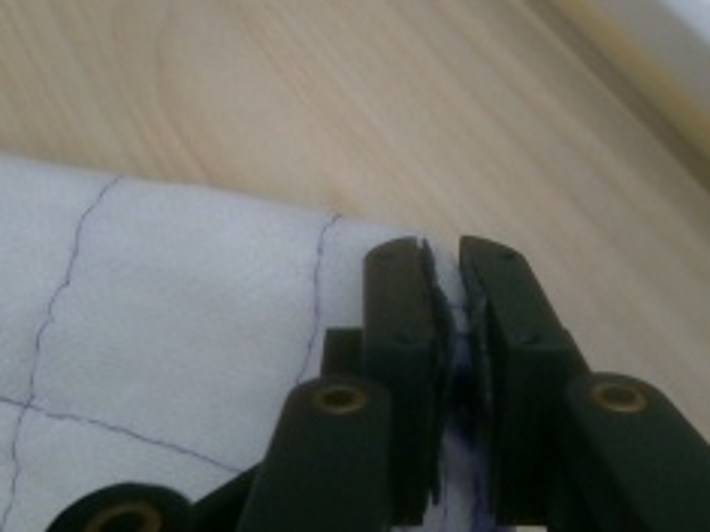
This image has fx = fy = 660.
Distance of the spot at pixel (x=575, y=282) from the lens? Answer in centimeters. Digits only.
14.0
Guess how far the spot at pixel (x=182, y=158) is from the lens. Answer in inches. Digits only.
6.1
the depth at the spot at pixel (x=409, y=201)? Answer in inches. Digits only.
5.9
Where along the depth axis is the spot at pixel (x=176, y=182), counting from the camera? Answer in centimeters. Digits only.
15.3
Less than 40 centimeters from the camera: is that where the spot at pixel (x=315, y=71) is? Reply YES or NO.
YES.
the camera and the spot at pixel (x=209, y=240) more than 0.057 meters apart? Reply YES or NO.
YES.
